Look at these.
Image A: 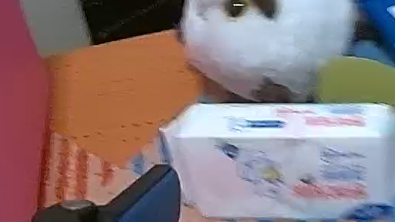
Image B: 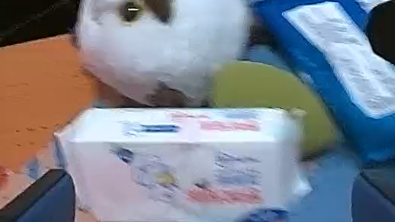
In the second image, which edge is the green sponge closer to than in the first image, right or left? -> Left.
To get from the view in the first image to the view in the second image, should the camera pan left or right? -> Right.
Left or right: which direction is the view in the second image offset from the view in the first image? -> Right.
